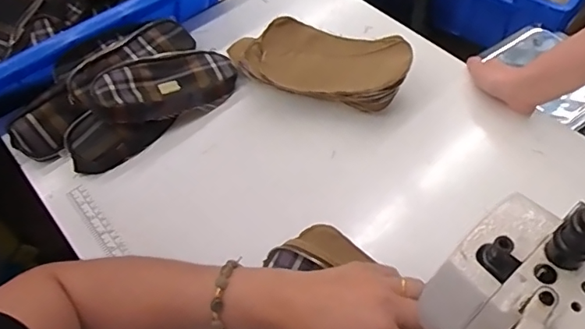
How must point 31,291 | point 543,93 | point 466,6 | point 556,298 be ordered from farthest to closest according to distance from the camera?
point 466,6 → point 543,93 → point 31,291 → point 556,298

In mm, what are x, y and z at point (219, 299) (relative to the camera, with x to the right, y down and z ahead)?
(-60, 112, 396)

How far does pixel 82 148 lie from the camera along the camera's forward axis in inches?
21.72

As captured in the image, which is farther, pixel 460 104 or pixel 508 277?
pixel 460 104

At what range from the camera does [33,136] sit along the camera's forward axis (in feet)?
1.836

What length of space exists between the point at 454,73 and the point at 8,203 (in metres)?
0.661

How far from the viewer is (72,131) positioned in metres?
0.555

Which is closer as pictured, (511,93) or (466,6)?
(511,93)

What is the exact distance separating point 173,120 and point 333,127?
0.197m

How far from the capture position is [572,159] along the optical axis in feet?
1.849

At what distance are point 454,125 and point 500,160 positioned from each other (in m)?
0.069

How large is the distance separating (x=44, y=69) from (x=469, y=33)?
105.9cm

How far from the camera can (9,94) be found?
62.8cm

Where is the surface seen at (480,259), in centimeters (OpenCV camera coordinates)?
(10.2, 5.1, 26.0)

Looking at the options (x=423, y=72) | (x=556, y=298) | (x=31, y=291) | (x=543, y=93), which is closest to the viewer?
(x=556, y=298)

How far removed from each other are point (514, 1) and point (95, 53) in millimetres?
1026

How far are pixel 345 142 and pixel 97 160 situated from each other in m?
0.292

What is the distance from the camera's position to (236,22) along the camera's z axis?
73.1 cm

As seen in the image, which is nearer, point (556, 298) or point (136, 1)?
point (556, 298)

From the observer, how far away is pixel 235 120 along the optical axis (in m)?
0.598

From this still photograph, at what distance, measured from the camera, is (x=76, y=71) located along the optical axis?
585 mm

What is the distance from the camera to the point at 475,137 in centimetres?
59.2

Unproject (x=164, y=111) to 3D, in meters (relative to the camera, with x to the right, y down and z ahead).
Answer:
(-0.155, -0.064, 0.577)
